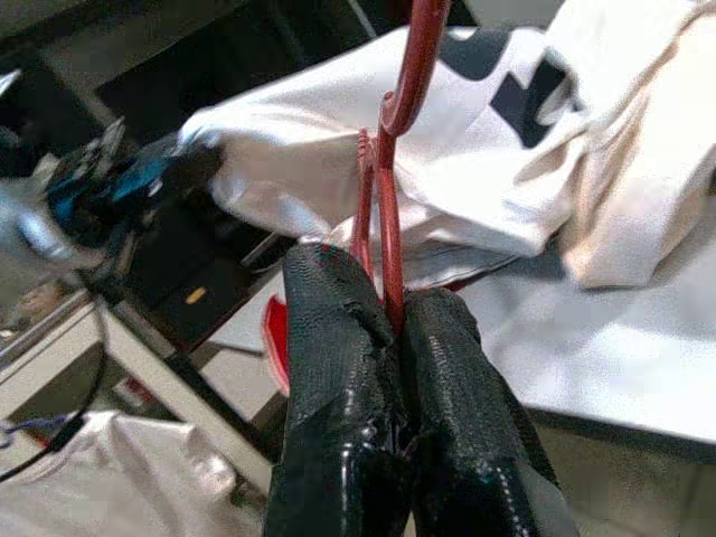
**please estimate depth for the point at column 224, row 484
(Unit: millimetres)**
Roughly 610 mm.

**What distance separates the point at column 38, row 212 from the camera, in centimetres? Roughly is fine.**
It's 25 cm away.

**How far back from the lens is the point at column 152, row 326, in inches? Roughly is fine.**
30 in or so.

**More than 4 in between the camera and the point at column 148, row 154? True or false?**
True.

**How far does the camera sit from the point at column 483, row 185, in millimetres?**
The camera is 293 mm from the point at column 483, row 185.

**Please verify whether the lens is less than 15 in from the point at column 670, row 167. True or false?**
True.

